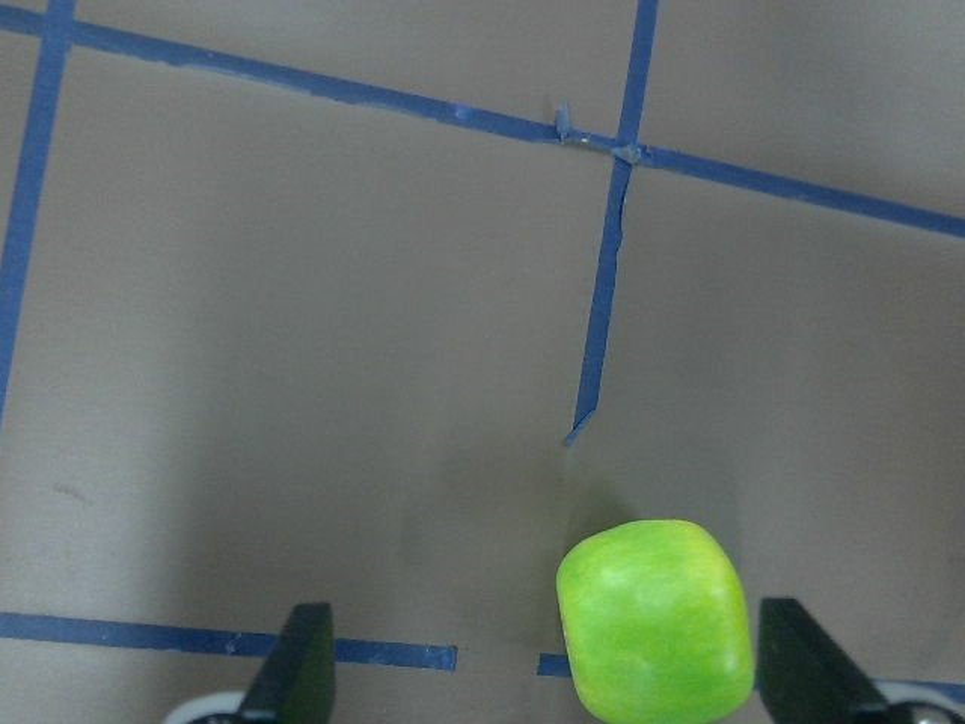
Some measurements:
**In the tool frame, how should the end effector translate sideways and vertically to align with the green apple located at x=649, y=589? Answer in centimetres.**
right: 4.8 / down: 3.8

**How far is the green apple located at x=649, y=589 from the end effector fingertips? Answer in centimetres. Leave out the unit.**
11.7

